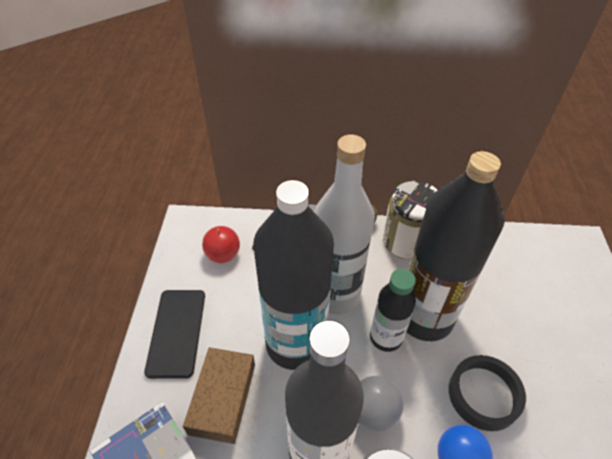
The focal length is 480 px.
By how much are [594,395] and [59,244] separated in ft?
6.348

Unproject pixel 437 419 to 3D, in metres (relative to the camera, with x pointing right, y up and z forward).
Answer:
(0.172, -0.248, 0.634)

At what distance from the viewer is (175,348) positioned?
686 millimetres

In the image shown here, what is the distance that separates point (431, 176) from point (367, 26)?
44.0cm

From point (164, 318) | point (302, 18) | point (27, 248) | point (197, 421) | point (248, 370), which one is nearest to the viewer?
point (197, 421)

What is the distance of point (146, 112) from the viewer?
254.7 centimetres

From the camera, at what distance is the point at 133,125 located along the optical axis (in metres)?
2.475

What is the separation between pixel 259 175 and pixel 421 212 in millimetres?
635

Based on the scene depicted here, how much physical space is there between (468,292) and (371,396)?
179 millimetres

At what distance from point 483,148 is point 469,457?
79.4 centimetres

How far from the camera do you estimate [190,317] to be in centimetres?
71.8

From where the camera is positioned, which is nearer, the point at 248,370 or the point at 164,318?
the point at 248,370

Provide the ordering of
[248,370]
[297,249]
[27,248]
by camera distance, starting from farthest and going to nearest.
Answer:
[27,248], [248,370], [297,249]

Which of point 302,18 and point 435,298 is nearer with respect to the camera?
point 435,298

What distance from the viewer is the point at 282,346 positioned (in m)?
0.626

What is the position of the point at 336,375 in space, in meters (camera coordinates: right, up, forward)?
(0.025, -0.120, 0.398)

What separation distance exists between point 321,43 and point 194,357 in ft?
2.152

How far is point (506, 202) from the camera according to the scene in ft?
4.233

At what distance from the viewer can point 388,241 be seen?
78.9cm

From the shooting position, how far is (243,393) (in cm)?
61.9

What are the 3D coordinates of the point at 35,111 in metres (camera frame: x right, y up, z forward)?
(-1.420, 0.621, 2.546)

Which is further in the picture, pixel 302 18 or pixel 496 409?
pixel 302 18

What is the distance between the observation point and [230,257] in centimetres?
76.8
